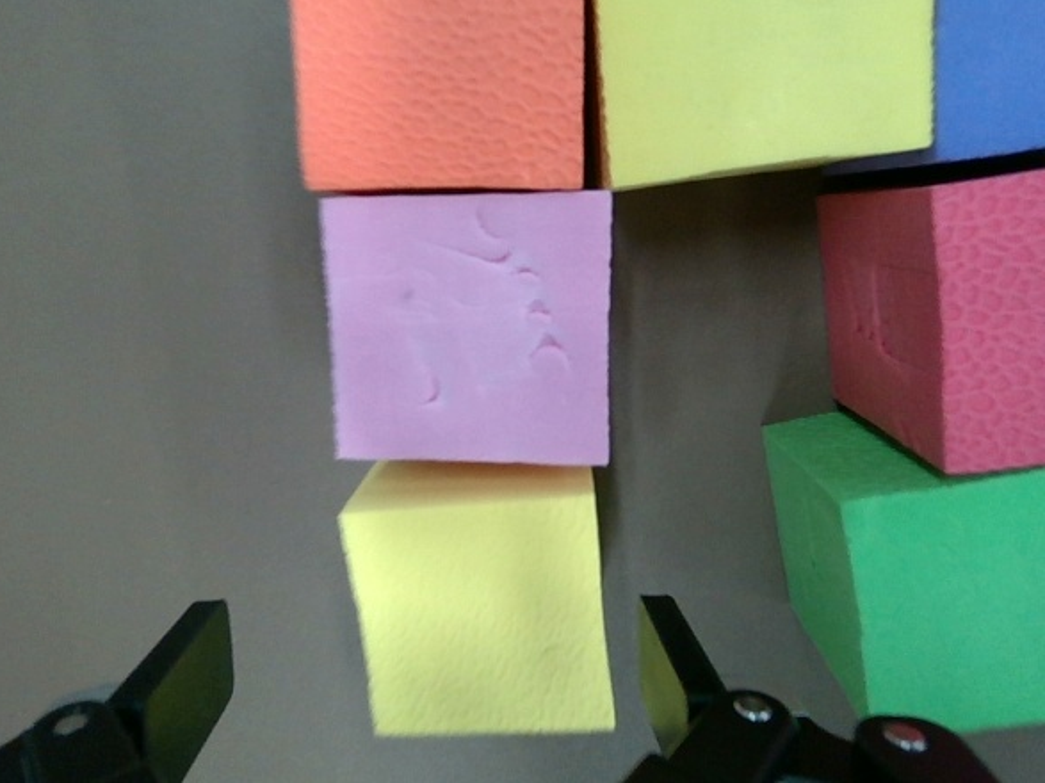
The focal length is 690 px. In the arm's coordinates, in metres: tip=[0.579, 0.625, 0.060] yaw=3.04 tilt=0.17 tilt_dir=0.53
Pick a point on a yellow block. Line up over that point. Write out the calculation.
Yellow block: pixel (477, 595)
Spot straight below the gripper: (434, 609)
Offset right in the picture ≈ 0.011 m
Offset up in the picture ≈ 0.005 m
Picture right, in the arm's axes = (cos(yaw), sin(yaw)) = (cos(3.04), sin(3.04)) = (-0.995, 0.101)
Picture up, in the arm's axes = (-sin(yaw), cos(yaw)) = (-0.101, -0.995)
Move = offset right × picture right + offset up × picture up = 0.011 × (-0.995, 0.101) + 0.005 × (-0.101, -0.995) = (-0.011, -0.004) m
New position = tip + move = (0.579, 0.625) + (-0.011, -0.004) = (0.568, 0.621) m
Distance to move = √((-0.011)² + (-0.004)²) = 0.012 m
Lined up to begin with (within 0.02 m)? 0.012 < 0.02, so yes
